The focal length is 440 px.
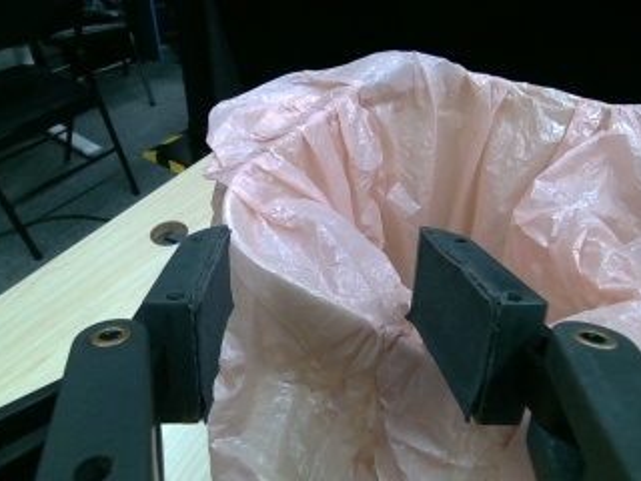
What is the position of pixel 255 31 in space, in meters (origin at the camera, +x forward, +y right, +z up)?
(1.485, -0.228, 0.724)

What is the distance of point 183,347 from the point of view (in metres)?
0.07

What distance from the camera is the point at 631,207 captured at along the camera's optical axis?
0.622ft

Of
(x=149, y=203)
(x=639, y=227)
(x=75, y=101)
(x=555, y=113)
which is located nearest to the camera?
(x=639, y=227)

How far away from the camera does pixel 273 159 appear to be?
0.498 feet

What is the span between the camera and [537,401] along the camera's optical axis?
72 millimetres

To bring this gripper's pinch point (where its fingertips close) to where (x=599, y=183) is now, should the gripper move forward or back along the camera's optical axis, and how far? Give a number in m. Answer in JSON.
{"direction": "forward", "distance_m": 0.079}

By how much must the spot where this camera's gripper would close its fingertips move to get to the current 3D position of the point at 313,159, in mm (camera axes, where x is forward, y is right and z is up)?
(62, -4, 40)

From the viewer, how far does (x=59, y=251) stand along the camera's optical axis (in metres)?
1.37

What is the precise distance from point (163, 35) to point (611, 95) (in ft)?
7.43

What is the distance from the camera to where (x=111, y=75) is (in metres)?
2.39

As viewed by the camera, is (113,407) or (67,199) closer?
(113,407)

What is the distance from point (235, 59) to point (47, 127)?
713 millimetres

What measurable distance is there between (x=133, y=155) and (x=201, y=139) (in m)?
0.32

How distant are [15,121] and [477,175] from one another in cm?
136.8

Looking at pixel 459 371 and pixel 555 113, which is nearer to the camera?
pixel 459 371

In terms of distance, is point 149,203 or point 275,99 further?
point 149,203

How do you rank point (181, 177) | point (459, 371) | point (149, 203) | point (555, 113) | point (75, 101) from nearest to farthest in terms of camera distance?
point (459, 371) → point (555, 113) → point (149, 203) → point (181, 177) → point (75, 101)

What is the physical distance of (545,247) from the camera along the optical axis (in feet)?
0.60

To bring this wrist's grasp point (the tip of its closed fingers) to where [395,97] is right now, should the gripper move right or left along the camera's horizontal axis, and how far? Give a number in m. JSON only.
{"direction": "right", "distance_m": 0.036}

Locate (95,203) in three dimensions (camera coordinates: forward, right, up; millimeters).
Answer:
(1563, -846, 139)

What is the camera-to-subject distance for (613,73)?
1.00 m

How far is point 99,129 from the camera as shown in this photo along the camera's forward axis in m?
1.92

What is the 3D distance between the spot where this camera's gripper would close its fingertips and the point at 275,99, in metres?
0.11

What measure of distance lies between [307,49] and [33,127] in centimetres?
87.1

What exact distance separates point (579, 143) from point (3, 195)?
1464 millimetres

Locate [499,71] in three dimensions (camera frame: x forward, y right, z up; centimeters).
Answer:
(112.8, 44.8, 42.6)
